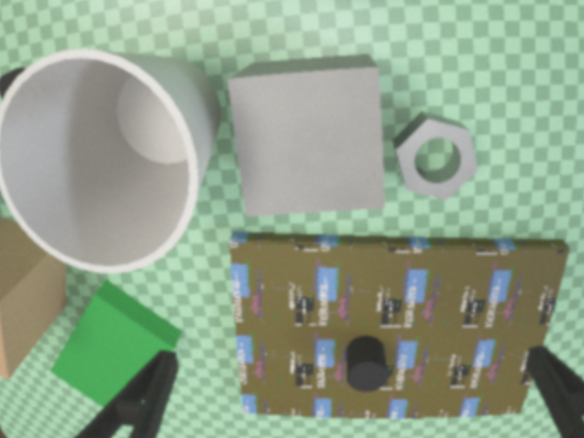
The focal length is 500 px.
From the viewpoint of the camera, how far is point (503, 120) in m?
0.252

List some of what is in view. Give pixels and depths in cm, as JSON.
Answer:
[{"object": "cylinder", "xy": [366, 364], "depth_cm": 27.5}, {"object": "cube", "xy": [309, 135], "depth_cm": 20.3}, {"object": "book", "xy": [401, 298], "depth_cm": 28.7}, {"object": "cup", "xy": [106, 154], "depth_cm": 25.1}, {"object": "nut", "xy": [446, 173], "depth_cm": 25.5}]

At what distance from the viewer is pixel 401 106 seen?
254 millimetres

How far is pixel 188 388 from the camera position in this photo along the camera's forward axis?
347 mm

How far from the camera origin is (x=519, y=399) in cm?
31.5

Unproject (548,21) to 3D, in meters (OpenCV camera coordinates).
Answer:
(0.135, -0.104, 0.227)

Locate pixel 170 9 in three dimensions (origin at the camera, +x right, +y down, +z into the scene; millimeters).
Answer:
(-64, -109, 243)

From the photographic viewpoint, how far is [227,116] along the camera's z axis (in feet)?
0.868

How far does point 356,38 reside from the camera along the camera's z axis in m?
0.242

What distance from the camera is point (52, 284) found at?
29.7 cm

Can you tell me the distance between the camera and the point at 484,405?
1.047ft
